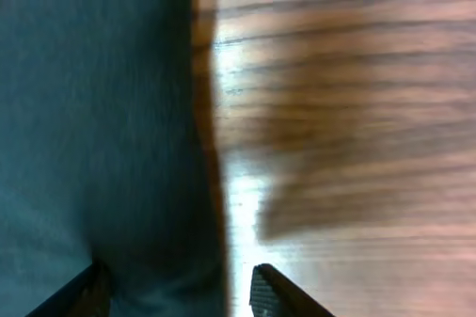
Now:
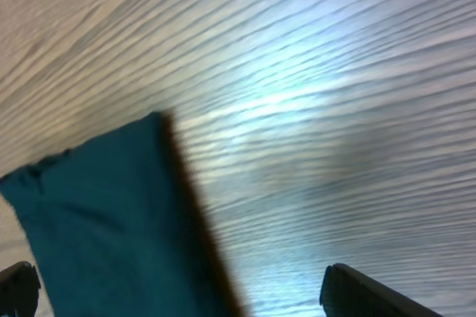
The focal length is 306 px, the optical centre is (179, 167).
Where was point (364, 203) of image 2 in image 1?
[467, 184]
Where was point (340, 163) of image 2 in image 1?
[450, 73]
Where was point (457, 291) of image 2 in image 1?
out of view
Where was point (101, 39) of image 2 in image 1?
out of view
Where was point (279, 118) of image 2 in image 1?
out of view
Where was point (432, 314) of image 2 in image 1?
on the gripper
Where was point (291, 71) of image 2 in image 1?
out of view
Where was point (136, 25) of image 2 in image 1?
out of view
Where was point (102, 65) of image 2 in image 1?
out of view
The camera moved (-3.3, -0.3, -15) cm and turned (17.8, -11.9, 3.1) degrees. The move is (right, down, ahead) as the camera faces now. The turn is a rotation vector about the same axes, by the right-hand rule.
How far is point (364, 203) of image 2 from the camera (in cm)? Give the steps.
Match in image 1: (467, 184)
Lens distortion: small
Without the rotation = (467, 184) rotated by (-17.8, 11.9, -3.1) degrees = (653, 280)
Parallax in x = 653 − 364 = 289 px
Pixels from centre = 653 − 179 = 474 px
Depth = (focal length × move right − pixels from centre × move ahead) ÷ parallax = (306 × (-3.3) − 474 × (-15)) ÷ 289 = (-1009.8 − (-7110)) ÷ 289 = 6100.2 ÷ 289 = 21.1 cm
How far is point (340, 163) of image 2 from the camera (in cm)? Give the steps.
Match in image 1: (450, 73)
Lens distortion: small
Without the rotation = (450, 73) rotated by (-17.8, 11.9, -3.1) degrees = (563, 142)
Parallax in x = 563 − 340 = 223 px
Pixels from centre = 563 − 179 = 384 px
Depth = (focal length × move right − pixels from centre × move ahead) ÷ parallax = (306 × (-3.3) − 384 × (-15)) ÷ 223 = (-1009.8 − (-5760)) ÷ 223 = 4750.2 ÷ 223 = 21.3 cm
